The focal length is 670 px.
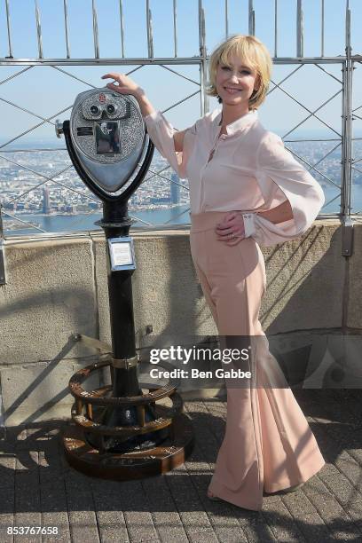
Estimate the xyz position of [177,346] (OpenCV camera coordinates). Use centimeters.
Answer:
(-2, 44, 389)

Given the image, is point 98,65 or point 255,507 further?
point 98,65

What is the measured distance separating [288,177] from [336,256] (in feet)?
4.46

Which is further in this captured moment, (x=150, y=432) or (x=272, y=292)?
(x=272, y=292)

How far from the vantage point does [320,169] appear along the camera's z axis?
13.7 feet

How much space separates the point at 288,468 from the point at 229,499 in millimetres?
315

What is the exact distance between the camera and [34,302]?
3627 mm

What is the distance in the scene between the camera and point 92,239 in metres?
3.69

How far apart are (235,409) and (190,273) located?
41.2 inches

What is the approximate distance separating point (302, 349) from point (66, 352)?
4.70 feet

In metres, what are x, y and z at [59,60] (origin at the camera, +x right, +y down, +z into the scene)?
(-0.65, -1.12, 3.54)

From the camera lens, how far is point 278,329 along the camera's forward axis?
4.02 metres

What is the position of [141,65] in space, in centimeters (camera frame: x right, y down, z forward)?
(-22, -113, 365)

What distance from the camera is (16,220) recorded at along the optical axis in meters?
3.67

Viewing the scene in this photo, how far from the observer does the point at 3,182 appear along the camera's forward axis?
3820 millimetres

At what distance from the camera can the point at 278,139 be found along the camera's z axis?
2.75m

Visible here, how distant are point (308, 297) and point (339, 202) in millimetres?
612

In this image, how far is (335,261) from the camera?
13.0 ft

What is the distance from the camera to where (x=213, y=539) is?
9.07ft

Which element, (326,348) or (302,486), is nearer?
(302,486)

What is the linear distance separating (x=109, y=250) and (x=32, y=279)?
2.43ft
